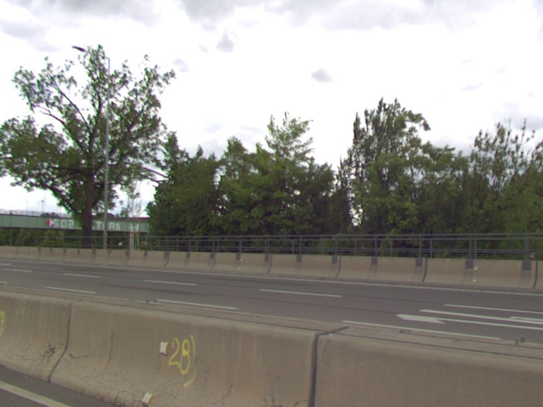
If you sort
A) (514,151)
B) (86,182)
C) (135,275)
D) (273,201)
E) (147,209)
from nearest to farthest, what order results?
1. (135,275)
2. (514,151)
3. (273,201)
4. (147,209)
5. (86,182)

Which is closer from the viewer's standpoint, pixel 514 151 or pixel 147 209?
pixel 514 151

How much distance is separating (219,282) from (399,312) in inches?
398

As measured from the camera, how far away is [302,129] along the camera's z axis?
97.2 ft

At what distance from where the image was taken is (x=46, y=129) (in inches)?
2010

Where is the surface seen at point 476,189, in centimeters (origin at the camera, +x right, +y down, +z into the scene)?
(899, -62, 2497)

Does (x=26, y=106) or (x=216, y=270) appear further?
(x=26, y=106)

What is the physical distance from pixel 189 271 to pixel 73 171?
25235 millimetres

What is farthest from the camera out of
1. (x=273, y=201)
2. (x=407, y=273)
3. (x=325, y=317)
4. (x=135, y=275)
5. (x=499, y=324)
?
(x=273, y=201)

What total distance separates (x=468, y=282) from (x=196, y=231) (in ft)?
62.4

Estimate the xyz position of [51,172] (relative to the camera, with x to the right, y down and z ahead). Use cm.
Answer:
(-1718, -230, 4893)

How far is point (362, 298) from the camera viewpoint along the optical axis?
14.2 meters

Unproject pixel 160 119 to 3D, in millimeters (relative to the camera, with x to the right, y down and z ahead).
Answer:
(-9034, -6710, 50572)

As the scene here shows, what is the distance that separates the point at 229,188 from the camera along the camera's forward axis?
1158 inches

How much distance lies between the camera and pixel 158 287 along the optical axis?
743 inches

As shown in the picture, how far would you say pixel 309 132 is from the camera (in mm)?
29733

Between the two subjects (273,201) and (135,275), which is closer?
(135,275)

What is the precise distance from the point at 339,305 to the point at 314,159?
18073 mm

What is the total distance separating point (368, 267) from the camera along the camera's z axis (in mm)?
19247

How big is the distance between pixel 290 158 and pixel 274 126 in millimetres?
2881

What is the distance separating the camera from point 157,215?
35.8 meters

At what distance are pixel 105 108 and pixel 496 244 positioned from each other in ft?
118

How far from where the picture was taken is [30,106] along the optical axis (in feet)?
163
